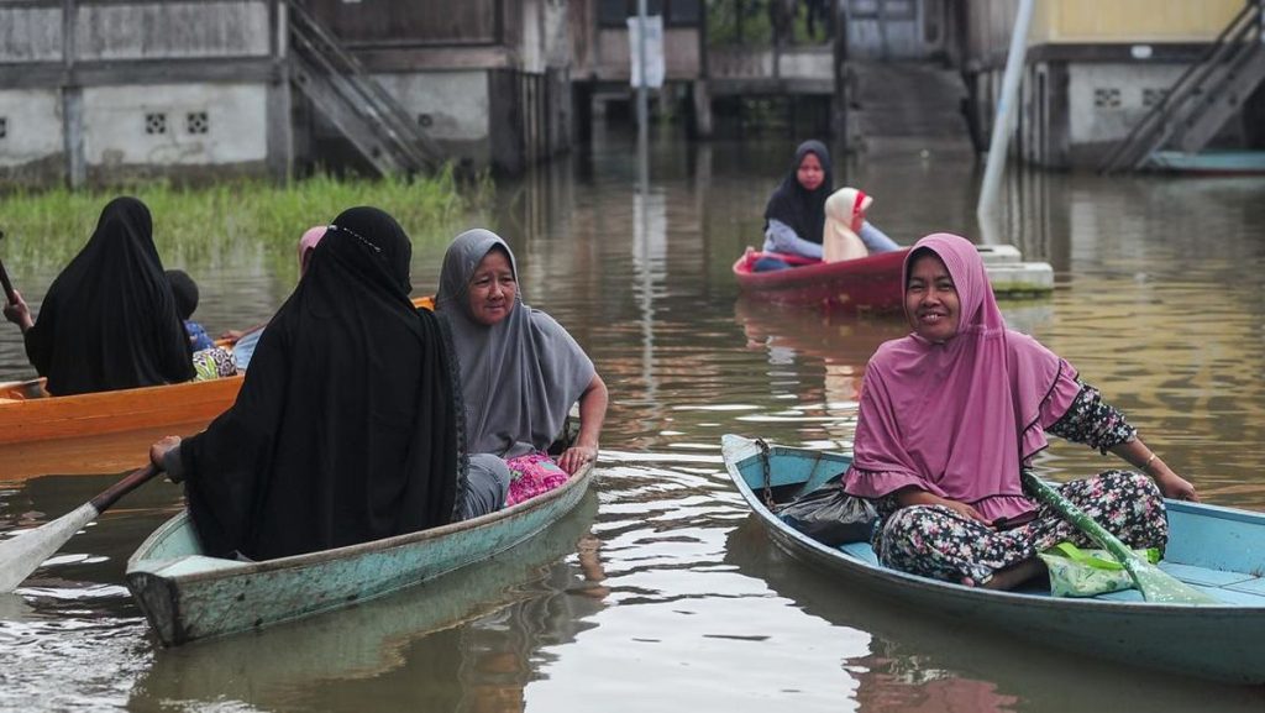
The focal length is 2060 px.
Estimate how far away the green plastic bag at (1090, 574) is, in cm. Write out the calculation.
Opposite edges: (1039, 554), (1153, 561)
True size ≈ 34.4 cm
Size in pixels = √((1153 − 1039)² + (561 − 554)²) = 114 px
Depth = focal length × true size / size in pixels = 2060 × 34.4 / 114 = 621.6 cm
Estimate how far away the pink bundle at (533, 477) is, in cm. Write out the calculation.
Opposite edges: (506, 501), (569, 475)
True size ≈ 25.9 cm
Size in pixels = √((569 − 506)² + (501 − 475)²) = 68 px
Depth = focal length × true size / size in pixels = 2060 × 25.9 / 68 = 784.6 cm
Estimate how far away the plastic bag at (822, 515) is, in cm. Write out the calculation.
Opposite edges: (777, 512), (879, 519)
True size ≈ 35.4 cm
Size in pixels = √((879 − 777)² + (519 − 512)²) = 102 px
Depth = focal length × true size / size in pixels = 2060 × 35.4 / 102 = 714.9 cm
